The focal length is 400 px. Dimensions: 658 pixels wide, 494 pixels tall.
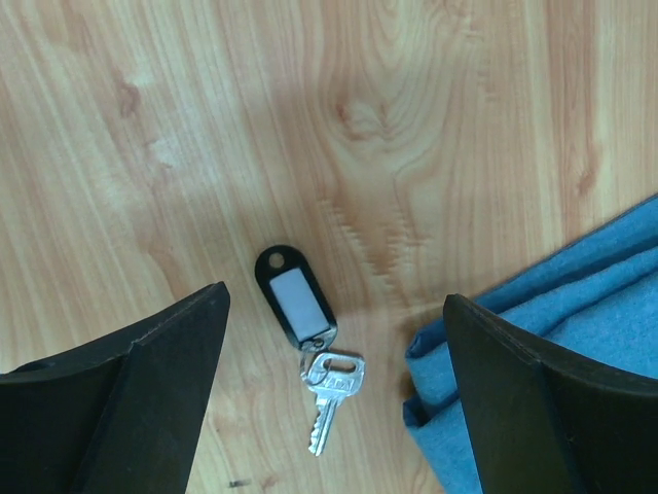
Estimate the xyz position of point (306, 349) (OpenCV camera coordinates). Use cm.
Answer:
(-1.2, 4.2, 17.1)

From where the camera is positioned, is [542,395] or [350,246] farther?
[350,246]

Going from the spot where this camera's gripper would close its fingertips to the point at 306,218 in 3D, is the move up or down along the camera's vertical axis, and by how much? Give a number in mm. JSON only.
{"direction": "up", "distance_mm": 31}

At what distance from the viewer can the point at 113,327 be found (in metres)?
0.16

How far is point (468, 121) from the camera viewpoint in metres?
0.16

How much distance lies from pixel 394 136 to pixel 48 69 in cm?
12.3

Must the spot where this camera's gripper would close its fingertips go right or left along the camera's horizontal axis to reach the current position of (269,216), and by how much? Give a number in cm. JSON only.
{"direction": "left", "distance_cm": 2.5}

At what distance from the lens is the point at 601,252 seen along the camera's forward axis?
6.87 inches

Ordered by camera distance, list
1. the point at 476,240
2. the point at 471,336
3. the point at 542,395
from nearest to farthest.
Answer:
1. the point at 542,395
2. the point at 471,336
3. the point at 476,240

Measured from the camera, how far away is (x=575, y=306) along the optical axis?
0.555ft

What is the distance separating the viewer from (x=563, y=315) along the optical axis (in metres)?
0.17

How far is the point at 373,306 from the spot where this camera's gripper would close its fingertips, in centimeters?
2.9

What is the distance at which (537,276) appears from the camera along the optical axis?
6.87 inches

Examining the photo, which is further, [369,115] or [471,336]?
[369,115]

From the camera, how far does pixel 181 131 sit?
14.5cm

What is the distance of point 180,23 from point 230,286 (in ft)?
0.32

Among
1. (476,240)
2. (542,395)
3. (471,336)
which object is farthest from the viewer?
(476,240)

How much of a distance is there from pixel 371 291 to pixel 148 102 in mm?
111

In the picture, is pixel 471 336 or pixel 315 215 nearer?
pixel 471 336

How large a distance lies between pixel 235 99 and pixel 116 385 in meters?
0.11

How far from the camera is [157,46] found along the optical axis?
13.8cm

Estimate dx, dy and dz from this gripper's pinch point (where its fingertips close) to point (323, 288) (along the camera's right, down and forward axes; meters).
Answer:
(-0.004, -0.003, 0.018)

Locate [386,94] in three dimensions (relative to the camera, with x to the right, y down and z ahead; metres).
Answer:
(0.019, -0.059, 0.151)

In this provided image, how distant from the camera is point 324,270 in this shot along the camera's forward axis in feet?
0.54

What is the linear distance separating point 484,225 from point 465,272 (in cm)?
2.1

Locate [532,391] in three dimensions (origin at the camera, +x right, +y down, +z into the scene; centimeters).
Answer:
(4.1, 2.9, 8.2)

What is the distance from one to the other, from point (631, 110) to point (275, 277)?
163 mm
